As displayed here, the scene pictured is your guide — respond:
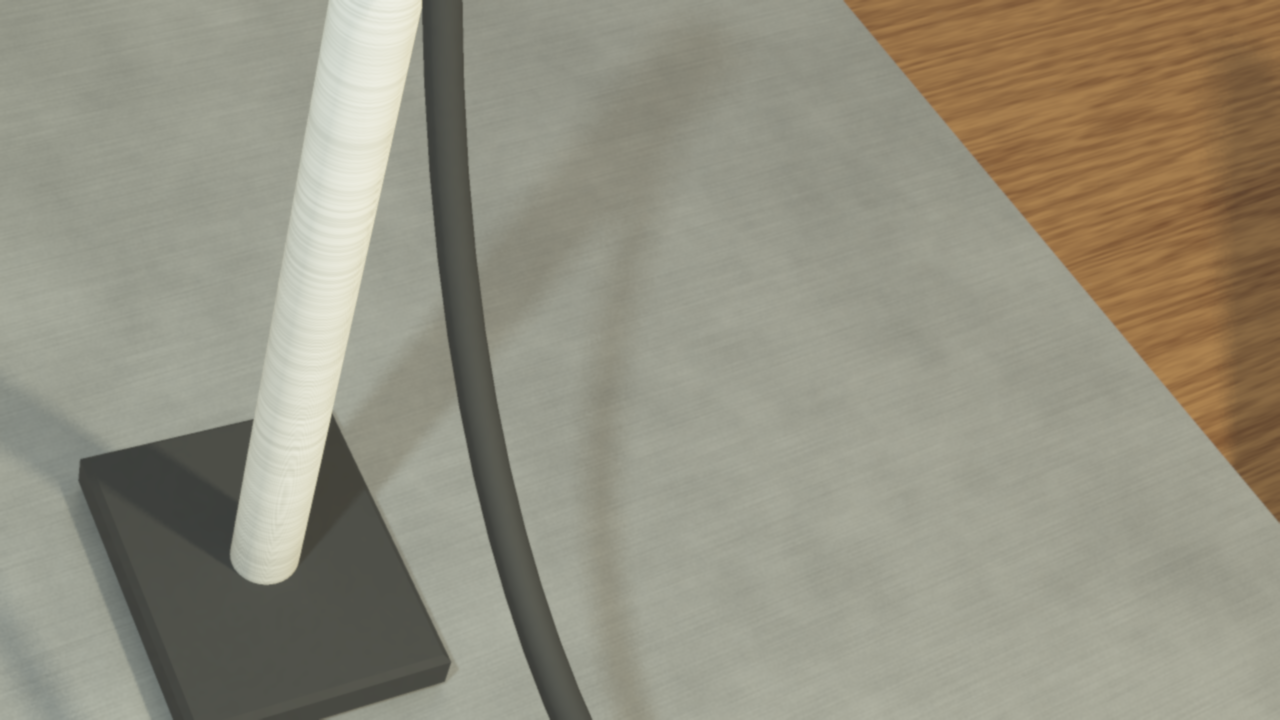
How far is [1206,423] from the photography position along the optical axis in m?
2.112

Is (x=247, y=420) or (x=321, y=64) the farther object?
(x=247, y=420)

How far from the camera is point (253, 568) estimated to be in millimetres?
622

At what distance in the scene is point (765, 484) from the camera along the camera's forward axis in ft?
2.346

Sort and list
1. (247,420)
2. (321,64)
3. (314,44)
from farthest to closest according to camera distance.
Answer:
(314,44) → (247,420) → (321,64)

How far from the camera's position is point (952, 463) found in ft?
2.429

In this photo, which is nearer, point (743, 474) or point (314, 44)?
point (743, 474)

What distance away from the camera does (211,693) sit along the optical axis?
60.1 cm

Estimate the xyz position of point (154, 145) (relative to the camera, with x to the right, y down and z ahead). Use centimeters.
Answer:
(-16.5, -7.3, 74.4)

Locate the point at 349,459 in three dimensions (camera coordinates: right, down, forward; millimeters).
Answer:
(-88, 30, 662)

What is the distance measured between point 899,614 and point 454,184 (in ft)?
0.962

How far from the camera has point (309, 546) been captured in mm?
639

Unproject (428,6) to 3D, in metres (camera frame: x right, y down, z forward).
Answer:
(-0.043, -0.071, 0.440)

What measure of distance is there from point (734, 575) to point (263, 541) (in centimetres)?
15.6

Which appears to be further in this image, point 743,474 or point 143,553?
point 743,474

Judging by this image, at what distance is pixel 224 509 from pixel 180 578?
2.7 centimetres

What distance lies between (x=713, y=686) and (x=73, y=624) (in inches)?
7.43

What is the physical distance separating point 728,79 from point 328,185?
0.356 metres

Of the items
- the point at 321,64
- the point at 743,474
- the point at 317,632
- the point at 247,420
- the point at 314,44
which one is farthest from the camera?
the point at 314,44

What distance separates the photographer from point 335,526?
0.646m

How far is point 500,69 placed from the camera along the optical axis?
2.655ft

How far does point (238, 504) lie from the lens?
25.29 inches
